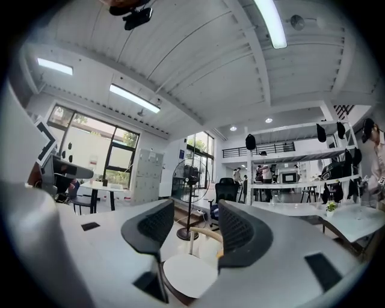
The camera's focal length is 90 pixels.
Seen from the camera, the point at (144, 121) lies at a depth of 3.4 m.
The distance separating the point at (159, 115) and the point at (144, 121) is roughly 0.9 m.
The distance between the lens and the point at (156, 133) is 4.0 m.
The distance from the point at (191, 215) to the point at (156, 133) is 3.6 m.
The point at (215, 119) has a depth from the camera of 2.9 m.
